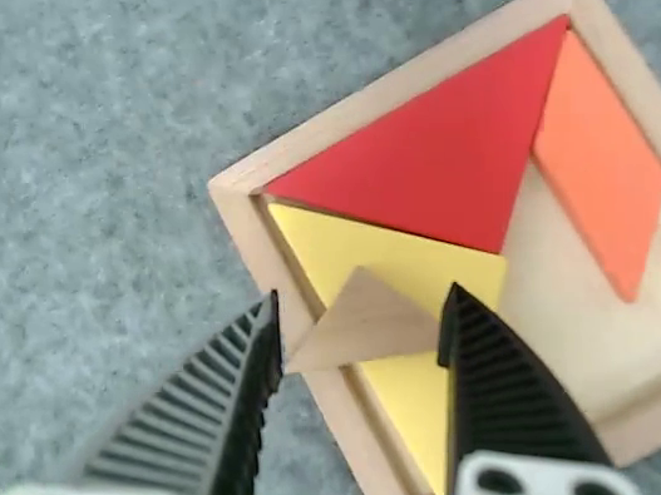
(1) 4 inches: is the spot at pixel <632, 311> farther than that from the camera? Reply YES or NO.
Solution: YES
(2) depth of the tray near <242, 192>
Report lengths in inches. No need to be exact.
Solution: 7 inches
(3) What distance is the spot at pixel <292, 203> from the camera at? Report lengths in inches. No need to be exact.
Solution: 7 inches
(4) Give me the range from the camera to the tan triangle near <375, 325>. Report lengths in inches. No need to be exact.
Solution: 6 inches
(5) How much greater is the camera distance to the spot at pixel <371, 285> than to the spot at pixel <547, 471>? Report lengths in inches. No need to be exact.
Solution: 3 inches
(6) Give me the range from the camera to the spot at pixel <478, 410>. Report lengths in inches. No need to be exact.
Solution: 4 inches
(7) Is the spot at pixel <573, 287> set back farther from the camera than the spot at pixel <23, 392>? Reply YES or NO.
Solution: NO
